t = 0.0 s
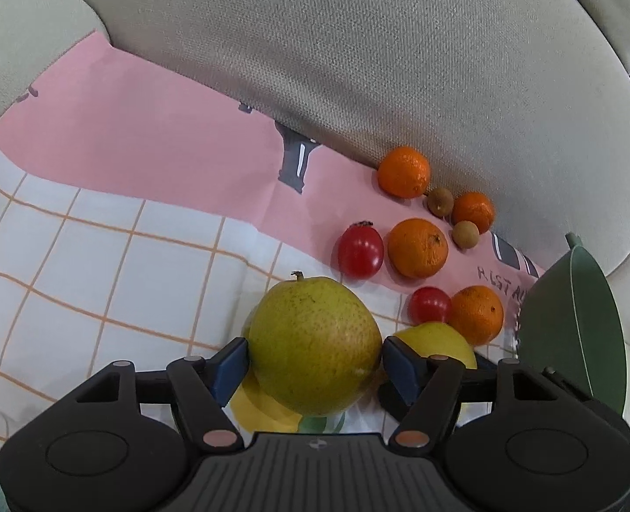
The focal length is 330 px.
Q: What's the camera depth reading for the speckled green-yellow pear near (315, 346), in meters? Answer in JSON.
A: {"estimate_m": 0.114}
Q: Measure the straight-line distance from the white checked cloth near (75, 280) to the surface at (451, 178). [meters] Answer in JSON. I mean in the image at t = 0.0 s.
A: {"estimate_m": 0.300}
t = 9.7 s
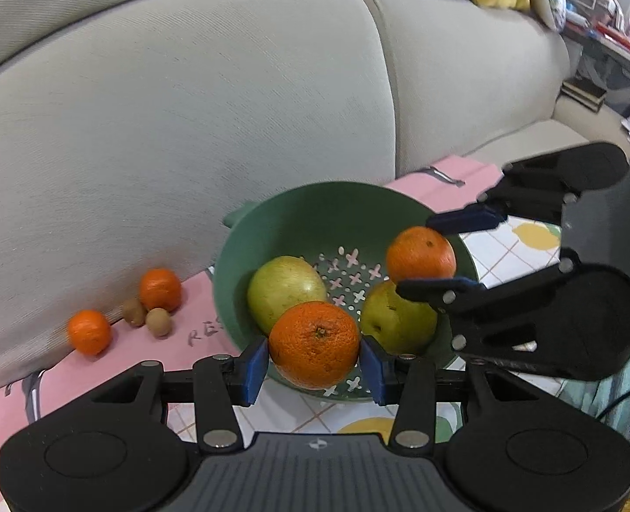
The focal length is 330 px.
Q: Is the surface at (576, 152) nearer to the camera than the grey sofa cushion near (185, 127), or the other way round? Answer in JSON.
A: {"estimate": "surface at (576, 152)"}
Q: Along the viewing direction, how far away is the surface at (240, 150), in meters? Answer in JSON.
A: {"estimate_m": 0.301}
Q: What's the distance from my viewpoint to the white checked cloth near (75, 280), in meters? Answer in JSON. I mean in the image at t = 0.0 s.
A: {"estimate_m": 0.115}
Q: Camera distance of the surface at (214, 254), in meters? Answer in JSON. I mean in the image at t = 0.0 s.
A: {"estimate_m": 0.151}
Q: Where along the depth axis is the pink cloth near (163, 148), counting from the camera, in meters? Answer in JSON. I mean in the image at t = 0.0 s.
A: {"estimate_m": 0.167}
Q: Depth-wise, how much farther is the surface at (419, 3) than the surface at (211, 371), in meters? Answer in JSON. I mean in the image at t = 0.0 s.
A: {"estimate_m": 0.084}
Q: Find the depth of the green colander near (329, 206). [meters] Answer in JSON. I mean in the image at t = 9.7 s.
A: {"estimate_m": 0.296}
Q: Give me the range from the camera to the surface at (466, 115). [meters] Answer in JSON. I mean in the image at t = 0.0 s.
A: {"estimate_m": 0.239}
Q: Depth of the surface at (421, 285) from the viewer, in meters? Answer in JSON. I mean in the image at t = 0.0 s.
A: {"estimate_m": 0.225}
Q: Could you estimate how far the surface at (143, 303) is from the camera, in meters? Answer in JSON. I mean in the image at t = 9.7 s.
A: {"estimate_m": 0.278}
